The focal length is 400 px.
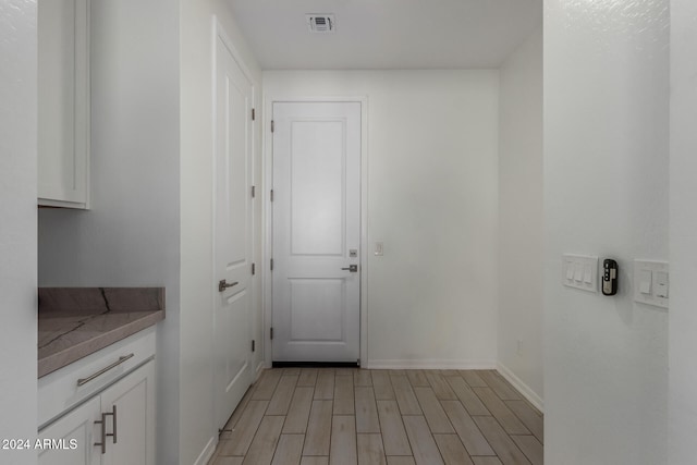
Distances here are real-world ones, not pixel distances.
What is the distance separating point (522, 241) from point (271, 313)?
2.14 metres

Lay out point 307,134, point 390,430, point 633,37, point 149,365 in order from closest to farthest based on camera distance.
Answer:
point 633,37
point 149,365
point 390,430
point 307,134

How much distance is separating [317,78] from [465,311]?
2408mm

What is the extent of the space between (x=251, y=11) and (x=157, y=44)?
1.07 m

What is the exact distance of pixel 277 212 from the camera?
3484mm

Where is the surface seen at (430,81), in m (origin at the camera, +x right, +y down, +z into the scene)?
(0.71, -1.32, 3.46)

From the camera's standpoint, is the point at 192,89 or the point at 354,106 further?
the point at 354,106

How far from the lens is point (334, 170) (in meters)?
3.48

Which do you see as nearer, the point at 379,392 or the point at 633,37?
the point at 633,37

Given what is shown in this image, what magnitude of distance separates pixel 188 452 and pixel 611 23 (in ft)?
7.50

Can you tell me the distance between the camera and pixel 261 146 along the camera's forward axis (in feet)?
11.3

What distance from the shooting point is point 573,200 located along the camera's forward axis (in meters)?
1.33

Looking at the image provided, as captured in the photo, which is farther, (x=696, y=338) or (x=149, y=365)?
(x=149, y=365)

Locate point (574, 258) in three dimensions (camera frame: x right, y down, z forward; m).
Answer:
(0.75, 0.09, 1.33)

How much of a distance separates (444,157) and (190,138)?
7.46 ft

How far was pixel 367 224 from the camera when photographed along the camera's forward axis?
136 inches

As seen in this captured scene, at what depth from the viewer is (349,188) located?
347 cm

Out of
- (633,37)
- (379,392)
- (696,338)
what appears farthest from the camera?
(379,392)

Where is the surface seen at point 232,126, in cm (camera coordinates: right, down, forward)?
(-75, -68, 257)

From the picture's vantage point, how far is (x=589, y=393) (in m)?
1.26

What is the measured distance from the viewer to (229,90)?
2482 mm

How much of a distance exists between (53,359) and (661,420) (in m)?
1.57

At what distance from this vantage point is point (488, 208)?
11.3 ft
